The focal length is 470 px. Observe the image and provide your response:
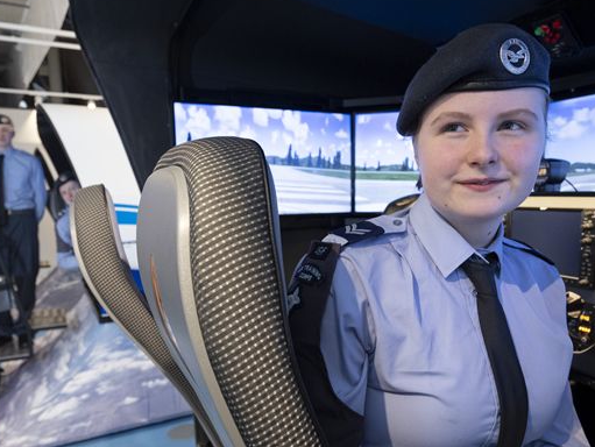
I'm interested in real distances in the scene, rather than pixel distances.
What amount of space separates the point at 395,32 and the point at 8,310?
11.2ft

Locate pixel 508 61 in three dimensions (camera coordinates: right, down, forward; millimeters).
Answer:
(316, -243, 761)

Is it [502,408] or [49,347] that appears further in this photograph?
[49,347]

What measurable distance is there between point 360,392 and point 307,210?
2.15 meters

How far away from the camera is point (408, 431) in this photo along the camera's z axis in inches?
28.6

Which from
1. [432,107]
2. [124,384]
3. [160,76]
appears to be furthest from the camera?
[124,384]

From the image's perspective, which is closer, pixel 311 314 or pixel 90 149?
pixel 311 314

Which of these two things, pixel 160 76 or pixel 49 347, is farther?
pixel 49 347

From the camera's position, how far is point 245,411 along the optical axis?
0.44 m

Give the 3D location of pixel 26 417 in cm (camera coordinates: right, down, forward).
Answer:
(-170, 121, 276)

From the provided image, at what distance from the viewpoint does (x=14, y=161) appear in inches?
152

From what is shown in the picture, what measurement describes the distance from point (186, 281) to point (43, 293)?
5.14 meters

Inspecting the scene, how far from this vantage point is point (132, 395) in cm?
299

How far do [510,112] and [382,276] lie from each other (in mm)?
321

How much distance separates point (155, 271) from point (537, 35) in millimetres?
2231

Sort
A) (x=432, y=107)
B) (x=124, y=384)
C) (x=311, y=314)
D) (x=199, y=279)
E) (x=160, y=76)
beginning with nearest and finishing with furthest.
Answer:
(x=199, y=279) < (x=311, y=314) < (x=432, y=107) < (x=160, y=76) < (x=124, y=384)

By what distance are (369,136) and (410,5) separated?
874 mm

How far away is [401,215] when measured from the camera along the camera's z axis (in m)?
0.95

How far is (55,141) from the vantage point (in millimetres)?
3961

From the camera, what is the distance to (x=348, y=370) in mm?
702

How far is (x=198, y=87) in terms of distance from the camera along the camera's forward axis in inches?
98.6

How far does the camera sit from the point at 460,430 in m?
0.73

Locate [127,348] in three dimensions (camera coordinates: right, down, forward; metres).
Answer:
(-1.19, 0.88, 3.17)
